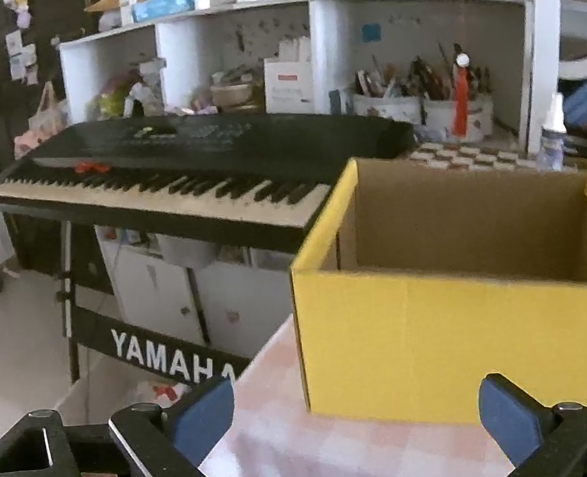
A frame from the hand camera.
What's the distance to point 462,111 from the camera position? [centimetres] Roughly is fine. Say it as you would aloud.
Seventy-one centimetres.
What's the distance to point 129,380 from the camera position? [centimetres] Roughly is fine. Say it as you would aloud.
One hundred twenty-three centimetres.
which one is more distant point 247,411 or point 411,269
Point 411,269.
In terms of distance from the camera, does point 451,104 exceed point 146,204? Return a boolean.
True
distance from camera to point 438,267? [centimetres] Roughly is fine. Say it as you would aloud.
Forty-six centimetres.
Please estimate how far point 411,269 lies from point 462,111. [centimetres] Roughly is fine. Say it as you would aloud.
Thirty-eight centimetres.
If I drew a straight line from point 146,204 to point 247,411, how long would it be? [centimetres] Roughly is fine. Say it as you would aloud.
Forty-six centimetres.
